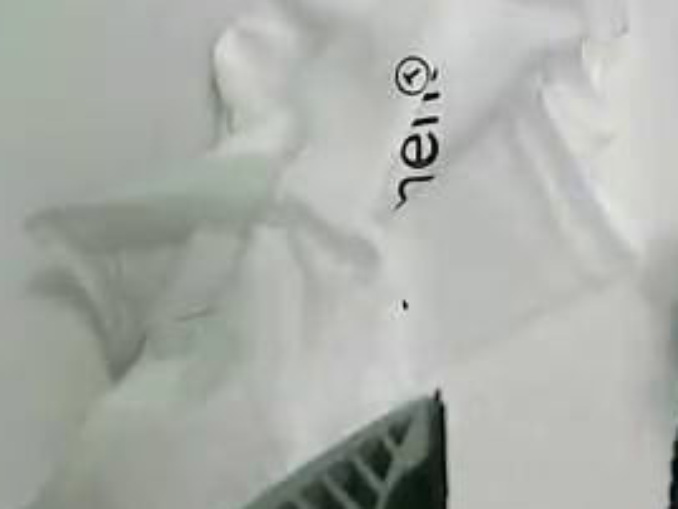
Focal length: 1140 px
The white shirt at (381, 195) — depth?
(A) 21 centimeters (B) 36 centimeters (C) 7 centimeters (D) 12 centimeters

(B)

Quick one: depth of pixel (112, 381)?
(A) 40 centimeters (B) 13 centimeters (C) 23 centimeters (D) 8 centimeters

(A)

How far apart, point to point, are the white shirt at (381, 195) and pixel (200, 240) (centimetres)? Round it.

6 centimeters.

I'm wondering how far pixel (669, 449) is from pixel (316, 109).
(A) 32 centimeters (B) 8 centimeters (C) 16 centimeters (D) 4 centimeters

(C)

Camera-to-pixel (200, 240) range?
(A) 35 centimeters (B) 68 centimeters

(A)

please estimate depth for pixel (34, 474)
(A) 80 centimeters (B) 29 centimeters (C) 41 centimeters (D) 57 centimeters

(C)

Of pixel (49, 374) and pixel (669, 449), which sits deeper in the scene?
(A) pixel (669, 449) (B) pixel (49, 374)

(B)

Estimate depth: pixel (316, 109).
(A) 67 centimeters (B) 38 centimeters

(B)

